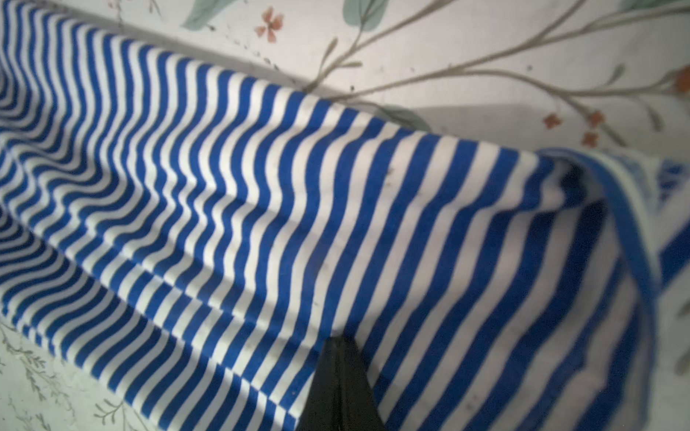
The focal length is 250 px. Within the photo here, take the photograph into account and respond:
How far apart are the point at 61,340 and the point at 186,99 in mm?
115

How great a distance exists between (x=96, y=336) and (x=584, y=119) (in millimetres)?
199

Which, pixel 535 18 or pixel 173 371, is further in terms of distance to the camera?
pixel 173 371

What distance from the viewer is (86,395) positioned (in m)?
0.154

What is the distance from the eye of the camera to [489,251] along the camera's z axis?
76 mm

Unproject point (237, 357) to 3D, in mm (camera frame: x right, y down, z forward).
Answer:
(-43, 53, 98)

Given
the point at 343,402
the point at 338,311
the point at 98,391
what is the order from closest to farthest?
the point at 343,402 → the point at 338,311 → the point at 98,391

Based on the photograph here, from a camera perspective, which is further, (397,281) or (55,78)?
(55,78)

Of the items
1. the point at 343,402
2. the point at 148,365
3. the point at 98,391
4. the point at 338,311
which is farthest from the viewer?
the point at 98,391

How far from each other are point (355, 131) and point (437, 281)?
5.3 cm

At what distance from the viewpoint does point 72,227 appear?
0.368ft

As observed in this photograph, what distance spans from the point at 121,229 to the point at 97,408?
0.131 meters

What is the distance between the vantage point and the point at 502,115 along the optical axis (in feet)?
0.242

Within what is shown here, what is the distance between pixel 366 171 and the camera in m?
0.080

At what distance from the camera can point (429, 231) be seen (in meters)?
0.080

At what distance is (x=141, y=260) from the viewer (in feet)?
0.345

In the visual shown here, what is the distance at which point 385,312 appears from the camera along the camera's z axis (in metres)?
0.085

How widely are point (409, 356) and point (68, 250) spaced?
154 mm

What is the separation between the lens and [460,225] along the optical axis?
0.255 ft

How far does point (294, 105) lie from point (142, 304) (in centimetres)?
10.4

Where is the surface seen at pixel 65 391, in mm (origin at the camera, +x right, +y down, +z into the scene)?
(-184, 108, 160)

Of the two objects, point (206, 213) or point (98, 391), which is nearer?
point (206, 213)

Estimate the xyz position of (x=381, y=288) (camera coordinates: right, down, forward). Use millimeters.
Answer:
(13, 23, 85)
